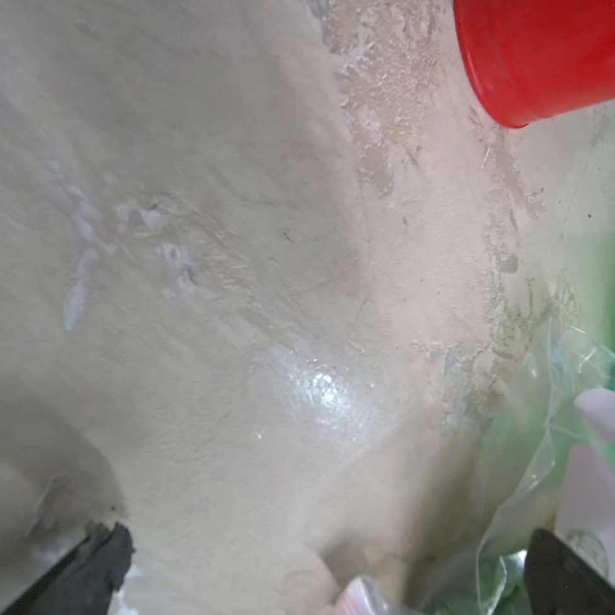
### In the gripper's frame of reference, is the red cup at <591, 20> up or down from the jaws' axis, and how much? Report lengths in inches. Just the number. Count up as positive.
4.1

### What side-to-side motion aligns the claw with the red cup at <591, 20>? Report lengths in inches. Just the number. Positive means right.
3.9

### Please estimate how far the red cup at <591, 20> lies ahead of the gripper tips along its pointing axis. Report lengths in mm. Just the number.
122

